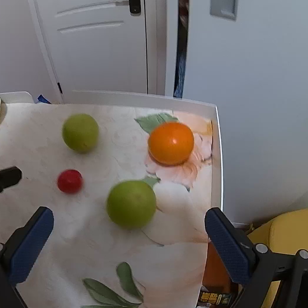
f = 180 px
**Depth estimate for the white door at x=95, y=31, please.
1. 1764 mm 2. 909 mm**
2. 909 mm

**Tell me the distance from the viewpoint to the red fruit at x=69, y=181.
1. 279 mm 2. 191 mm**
2. 191 mm

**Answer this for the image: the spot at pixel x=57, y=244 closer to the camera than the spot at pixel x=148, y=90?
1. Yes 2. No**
1. Yes

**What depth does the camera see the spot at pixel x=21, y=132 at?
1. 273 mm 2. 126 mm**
1. 273 mm

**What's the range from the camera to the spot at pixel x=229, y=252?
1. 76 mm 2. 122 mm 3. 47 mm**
1. 76 mm

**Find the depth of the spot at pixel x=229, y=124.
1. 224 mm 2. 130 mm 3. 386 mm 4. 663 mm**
3. 386 mm

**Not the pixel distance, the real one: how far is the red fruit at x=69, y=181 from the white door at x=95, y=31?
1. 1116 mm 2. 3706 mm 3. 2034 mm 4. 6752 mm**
1. 1116 mm

